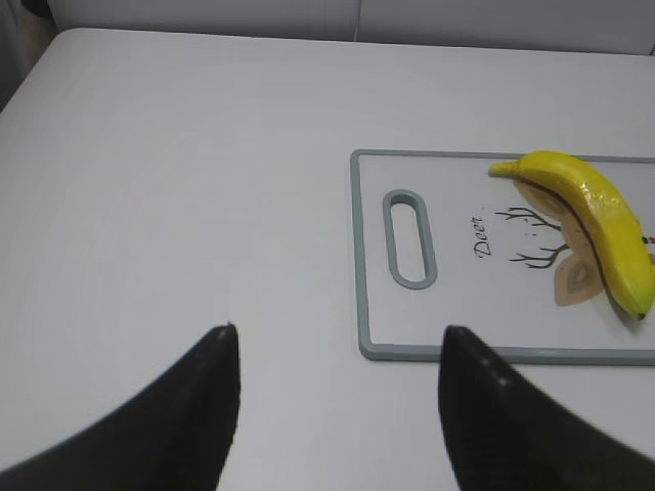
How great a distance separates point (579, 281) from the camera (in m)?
0.42

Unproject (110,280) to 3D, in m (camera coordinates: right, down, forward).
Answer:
(-0.179, 0.041, 0.410)

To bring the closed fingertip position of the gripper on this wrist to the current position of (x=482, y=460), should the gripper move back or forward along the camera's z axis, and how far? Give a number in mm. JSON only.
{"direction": "back", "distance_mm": 28}

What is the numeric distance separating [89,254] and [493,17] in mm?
576

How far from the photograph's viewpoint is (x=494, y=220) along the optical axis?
1.515ft

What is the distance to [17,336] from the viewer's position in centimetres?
37.6

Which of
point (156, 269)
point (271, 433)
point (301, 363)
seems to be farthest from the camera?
point (156, 269)

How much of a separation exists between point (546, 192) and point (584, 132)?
12.2 cm

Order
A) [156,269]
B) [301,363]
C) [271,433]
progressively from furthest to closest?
[156,269] > [301,363] > [271,433]

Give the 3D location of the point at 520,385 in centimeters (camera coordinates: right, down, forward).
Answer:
(3.4, 2.8, 9.0)

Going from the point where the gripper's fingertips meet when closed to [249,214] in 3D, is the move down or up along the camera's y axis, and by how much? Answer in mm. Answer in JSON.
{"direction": "up", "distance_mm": 47}

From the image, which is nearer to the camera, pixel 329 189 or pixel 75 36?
pixel 329 189

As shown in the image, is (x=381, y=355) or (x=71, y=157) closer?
(x=381, y=355)

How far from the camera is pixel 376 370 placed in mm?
366

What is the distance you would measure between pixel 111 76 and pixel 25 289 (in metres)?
0.31

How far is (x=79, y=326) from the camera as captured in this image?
382 mm

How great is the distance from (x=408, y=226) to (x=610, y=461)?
0.39 metres

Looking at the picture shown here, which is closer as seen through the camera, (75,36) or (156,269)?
(156,269)

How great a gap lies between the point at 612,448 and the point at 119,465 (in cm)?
6.7

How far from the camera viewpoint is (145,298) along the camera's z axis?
401 millimetres

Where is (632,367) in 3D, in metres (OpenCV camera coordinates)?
(0.224, 0.102, 0.376)

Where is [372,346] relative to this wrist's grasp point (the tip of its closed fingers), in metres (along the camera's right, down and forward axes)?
(0.029, 0.053, 0.252)

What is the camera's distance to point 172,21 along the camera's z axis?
68.8cm

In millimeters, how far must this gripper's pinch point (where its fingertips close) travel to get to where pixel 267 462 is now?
238

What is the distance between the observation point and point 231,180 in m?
0.49

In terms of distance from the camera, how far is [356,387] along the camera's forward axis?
0.36 m

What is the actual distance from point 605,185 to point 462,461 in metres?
0.41
